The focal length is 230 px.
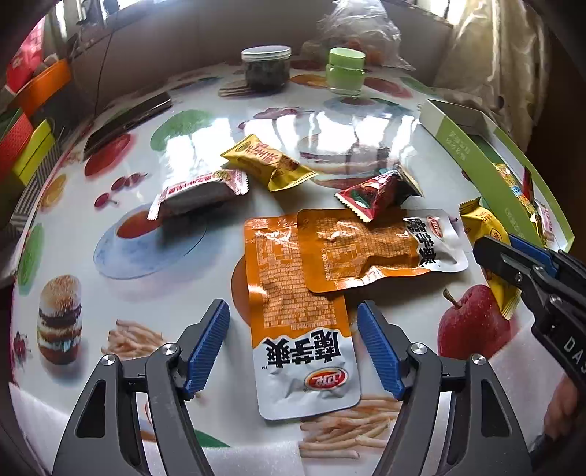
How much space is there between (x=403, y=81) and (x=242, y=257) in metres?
0.455

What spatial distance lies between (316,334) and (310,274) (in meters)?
0.033

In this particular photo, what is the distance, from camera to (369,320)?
97 mm

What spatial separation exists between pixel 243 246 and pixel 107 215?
0.470 feet

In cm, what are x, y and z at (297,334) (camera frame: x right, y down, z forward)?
(0.3, 4.5, 11.0)

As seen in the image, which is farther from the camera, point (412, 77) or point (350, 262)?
point (412, 77)

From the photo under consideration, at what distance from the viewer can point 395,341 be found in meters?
0.078

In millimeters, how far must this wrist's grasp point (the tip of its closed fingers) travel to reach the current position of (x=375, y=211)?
79

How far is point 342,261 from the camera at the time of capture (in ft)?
0.418

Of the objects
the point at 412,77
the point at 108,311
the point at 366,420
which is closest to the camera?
the point at 366,420

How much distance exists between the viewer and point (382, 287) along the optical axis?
0.127 meters

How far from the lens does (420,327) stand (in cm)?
11.4

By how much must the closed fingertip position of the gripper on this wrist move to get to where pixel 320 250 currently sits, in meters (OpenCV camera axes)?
(0.017, -0.032, 0.000)

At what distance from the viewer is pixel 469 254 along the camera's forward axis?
0.137 metres

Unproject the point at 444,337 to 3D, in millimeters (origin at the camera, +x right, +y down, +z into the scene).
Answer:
(97, 57, 110)

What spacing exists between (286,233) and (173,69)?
0.540 metres

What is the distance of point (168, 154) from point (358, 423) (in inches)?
10.56

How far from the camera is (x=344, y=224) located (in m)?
0.139

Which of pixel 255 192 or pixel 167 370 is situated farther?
pixel 255 192

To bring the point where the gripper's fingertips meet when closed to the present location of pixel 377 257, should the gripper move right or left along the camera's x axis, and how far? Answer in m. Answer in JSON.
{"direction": "right", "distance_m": 0.052}

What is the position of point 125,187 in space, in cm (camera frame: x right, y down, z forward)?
(-16.2, -5.7, 17.2)

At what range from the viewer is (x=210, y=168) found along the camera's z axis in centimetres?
17.7

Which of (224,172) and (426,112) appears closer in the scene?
(224,172)

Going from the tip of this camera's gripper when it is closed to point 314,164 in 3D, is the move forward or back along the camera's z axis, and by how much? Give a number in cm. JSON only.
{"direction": "forward", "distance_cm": 4.7}

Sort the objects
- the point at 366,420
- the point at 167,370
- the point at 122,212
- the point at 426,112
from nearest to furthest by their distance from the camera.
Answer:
the point at 167,370, the point at 366,420, the point at 122,212, the point at 426,112

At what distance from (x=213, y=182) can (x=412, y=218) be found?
142 millimetres

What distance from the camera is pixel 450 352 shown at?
0.105 m
